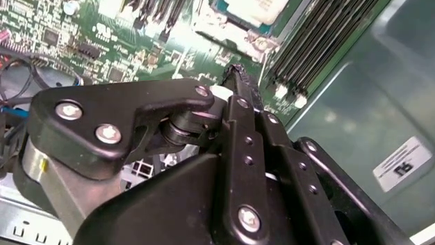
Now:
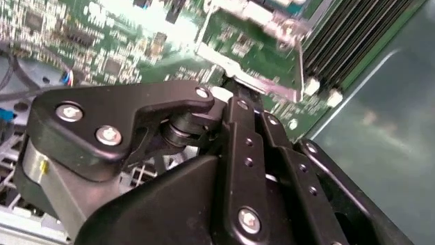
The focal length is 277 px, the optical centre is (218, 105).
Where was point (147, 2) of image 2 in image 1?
[144, 23]
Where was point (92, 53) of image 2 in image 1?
[98, 63]
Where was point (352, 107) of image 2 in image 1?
[317, 109]
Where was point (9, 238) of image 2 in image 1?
[31, 215]
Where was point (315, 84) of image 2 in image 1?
[283, 90]
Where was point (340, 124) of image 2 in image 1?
[306, 123]
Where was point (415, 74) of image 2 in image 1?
[360, 83]
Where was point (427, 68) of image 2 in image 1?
[368, 78]
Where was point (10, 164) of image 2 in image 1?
hidden
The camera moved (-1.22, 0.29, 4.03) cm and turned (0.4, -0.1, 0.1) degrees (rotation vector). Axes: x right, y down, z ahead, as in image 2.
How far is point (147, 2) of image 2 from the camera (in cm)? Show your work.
In image 1: (144, 23)
Lens distortion: small
Corrected for the turn = (144, 23) rotated by (-0.4, 0.1, -0.1) degrees = (145, 25)
Parallax in y = 25 - 2 = 23 px
Pixels from centre = 25 - 105 = -80 px
Depth = (focal length * move down - pixels from centre * move ahead) / parallax = (277 * 0.29 - (-80) * 4.03) / 23 = (80.33 - (-322.4)) / 23 = 402.73 / 23 = 17.5 cm
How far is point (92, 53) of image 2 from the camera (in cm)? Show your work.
In image 1: (98, 63)
Lens distortion: small
Corrected for the turn = (98, 63) rotated by (-0.4, 0.1, -0.1) degrees = (99, 65)
Parallax in y = 65 - 53 = 12 px
Pixels from centre = 65 - 105 = -40 px
Depth = (focal length * move down - pixels from centre * move ahead) / parallax = (277 * 0.29 - (-40) * 4.03) / 12 = (80.33 - (-161.2)) / 12 = 241.53 / 12 = 20.1 cm
